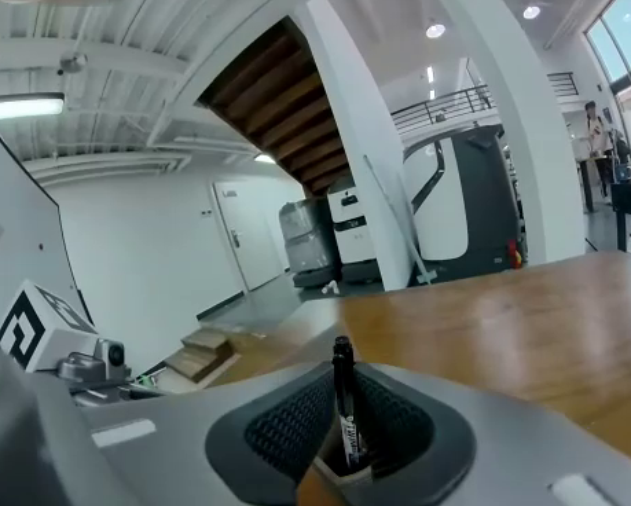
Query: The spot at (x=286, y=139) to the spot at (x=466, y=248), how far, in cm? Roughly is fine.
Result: 221 cm
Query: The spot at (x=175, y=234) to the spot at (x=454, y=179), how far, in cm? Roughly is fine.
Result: 310 cm
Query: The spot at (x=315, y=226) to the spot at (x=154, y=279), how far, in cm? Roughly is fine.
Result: 208 cm
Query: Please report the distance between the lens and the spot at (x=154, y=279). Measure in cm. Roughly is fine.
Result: 228 cm
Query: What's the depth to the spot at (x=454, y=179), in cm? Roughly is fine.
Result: 101 cm
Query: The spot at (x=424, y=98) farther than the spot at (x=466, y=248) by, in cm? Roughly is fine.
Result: 348 cm
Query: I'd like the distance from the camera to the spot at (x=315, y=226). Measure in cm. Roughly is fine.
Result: 222 cm
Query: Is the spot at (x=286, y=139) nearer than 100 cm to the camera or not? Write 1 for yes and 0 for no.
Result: 0
